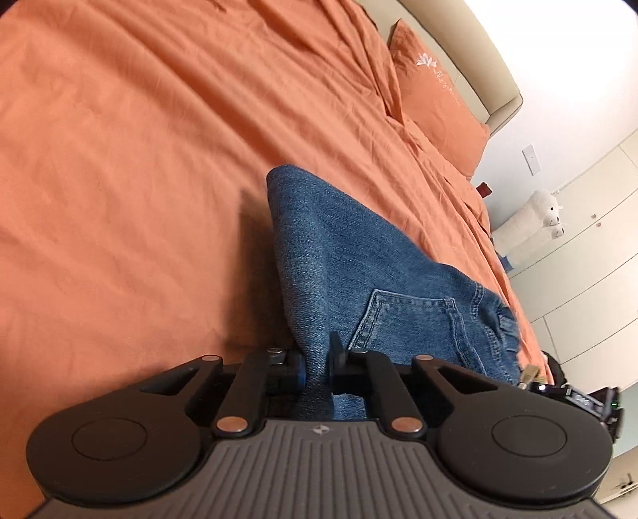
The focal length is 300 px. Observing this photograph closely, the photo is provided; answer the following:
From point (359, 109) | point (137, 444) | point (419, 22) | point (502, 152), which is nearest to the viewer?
point (137, 444)

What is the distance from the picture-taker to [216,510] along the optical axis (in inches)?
1.40

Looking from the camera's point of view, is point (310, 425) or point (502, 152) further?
point (502, 152)

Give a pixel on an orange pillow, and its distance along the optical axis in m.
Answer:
[435,100], 0.880 m

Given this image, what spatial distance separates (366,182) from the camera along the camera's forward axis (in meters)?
0.371

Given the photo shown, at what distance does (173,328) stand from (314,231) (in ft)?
0.302

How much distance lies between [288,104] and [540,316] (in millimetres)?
2375

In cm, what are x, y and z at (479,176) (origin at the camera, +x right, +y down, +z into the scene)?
(100.4, -57.7, 161.2)

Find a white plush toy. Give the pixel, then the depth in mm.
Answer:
(530,223), 1537 mm

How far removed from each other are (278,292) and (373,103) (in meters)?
0.659

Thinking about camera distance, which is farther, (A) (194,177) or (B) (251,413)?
(A) (194,177)

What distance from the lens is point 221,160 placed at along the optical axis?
8.01 inches

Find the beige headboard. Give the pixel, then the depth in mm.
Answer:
(478,59), 943 mm

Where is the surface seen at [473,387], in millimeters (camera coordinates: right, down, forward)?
(48, 37, 79)

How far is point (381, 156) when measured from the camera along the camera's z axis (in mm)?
463

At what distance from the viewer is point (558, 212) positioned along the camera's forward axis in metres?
1.424

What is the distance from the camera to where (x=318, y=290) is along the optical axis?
14.5 cm

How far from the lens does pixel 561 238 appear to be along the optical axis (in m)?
1.800

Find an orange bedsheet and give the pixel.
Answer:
(139,160)

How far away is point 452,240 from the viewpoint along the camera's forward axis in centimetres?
53.0

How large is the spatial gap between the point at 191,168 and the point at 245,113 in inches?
3.81
